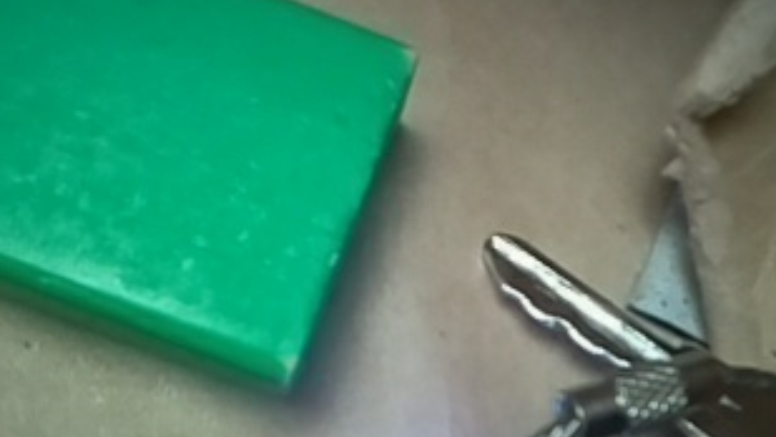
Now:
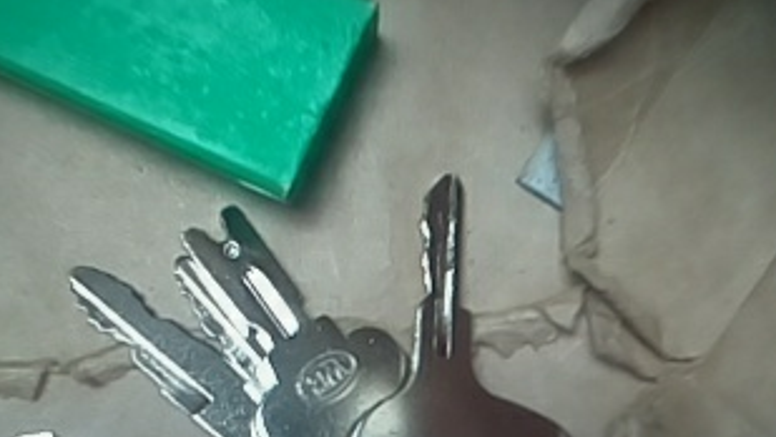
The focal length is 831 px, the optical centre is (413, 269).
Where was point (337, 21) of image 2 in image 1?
[357, 81]
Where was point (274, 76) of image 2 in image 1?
[258, 173]
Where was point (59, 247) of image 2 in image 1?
out of view
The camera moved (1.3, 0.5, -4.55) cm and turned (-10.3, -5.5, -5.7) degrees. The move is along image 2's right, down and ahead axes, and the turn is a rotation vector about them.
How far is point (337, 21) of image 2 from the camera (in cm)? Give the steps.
Same point in image 1: (357, 81)
Lens distortion: small
Corrected for the turn = (357, 81) rotated by (10.3, 5.5, 5.7) degrees = (464, -85)
Parallax in x = 464 − 337 = 127 px
Pixels from centre = 464 − 413 = 51 px
Depth = (focal length × move right − pixels from centre × move ahead) ÷ parallax = (831 × 1.3 − 51 × (-4.55)) ÷ 127 = (1080.3 − (-232.05)) ÷ 127 = 1312.35 ÷ 127 = 10.3 cm
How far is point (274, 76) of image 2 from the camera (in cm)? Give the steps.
Same point in image 1: (258, 173)
Lens distortion: small
Corrected for the turn = (258, 173) rotated by (10.3, 5.5, 5.7) degrees = (353, 8)
Parallax in x = 353 − 274 = 79 px
Pixels from centre = 353 − 413 = -60 px
Depth = (focal length × move right − pixels from centre × move ahead) ÷ parallax = (831 × 1.3 − (-60) × (-4.55)) ÷ 79 = (1080.3 − 273) ÷ 79 = 807.3 ÷ 79 = 10.2 cm
